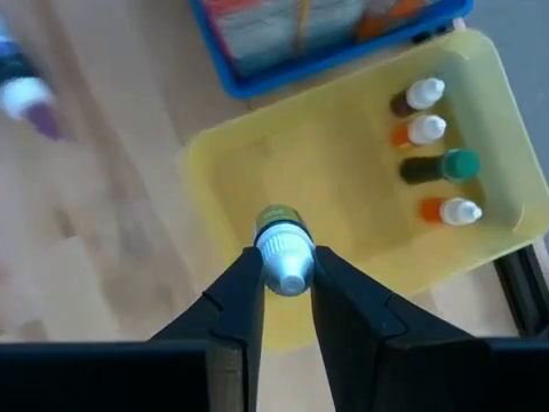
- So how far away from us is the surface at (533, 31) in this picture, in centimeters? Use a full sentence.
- The camera sees the surface at (533, 31) at a depth of 119.3 cm.
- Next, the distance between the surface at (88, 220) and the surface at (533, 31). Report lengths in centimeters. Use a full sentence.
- The surface at (88, 220) and the surface at (533, 31) sit about 144.7 cm from each other.
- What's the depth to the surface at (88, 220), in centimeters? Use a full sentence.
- The distance between the lens and the surface at (88, 220) is 24.7 cm.
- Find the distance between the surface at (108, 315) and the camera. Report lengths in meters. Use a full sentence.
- From the lens, the surface at (108, 315) is about 0.250 m away.
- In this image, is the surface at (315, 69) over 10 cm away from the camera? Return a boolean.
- true
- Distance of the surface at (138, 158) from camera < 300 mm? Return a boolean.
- true
